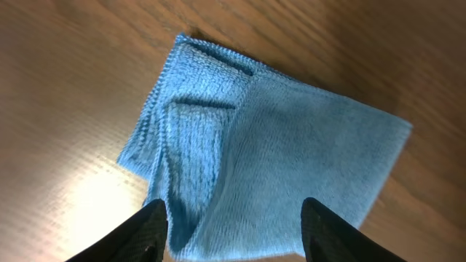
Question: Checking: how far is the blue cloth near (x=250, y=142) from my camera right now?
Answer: About 15.0 centimetres from the camera.

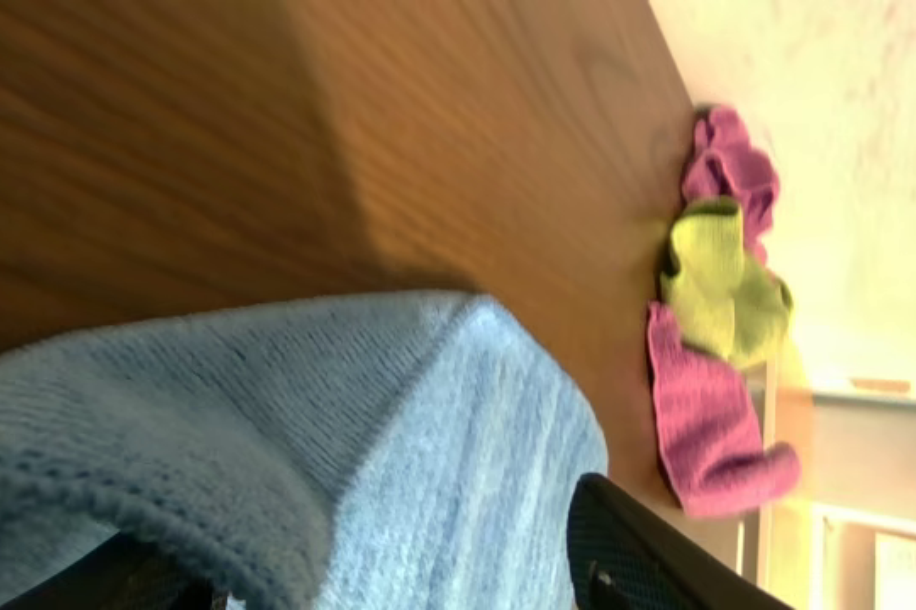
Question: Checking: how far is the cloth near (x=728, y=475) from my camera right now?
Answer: About 41.6 centimetres from the camera.

